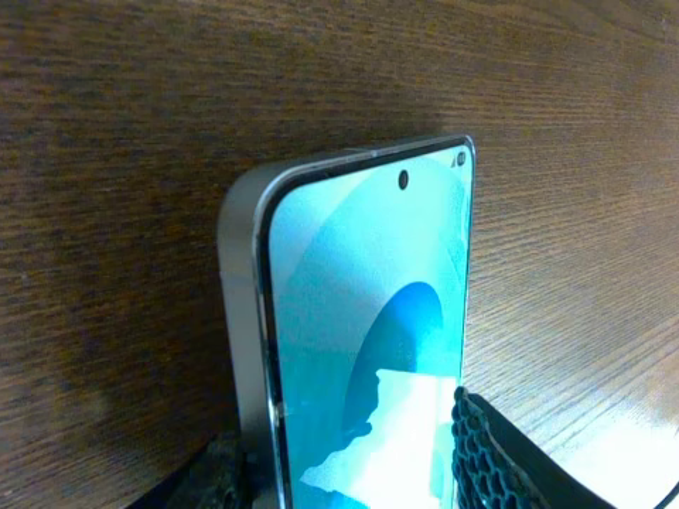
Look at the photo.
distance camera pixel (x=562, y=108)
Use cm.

13.6

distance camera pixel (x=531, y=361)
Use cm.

16.3

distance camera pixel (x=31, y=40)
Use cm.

6.4

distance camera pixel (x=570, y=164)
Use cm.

14.6

